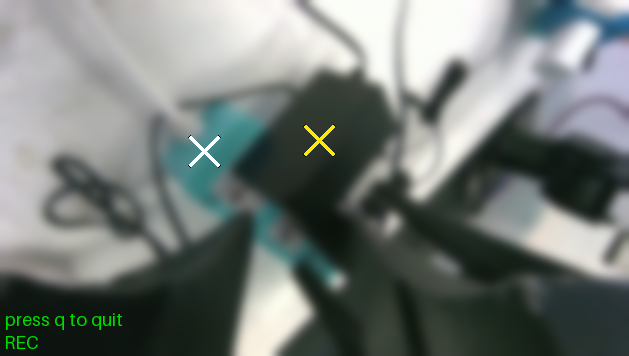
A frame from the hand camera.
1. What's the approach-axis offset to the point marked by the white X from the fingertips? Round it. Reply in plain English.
Counting only the direction the gripper points, the point marked by the white X is ahead of the jaw tips by 1 inch.
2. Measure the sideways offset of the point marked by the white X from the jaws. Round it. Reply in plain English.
Seen from the wrist camera, the point marked by the white X is offset from the fingertips by 2 inches to the left.
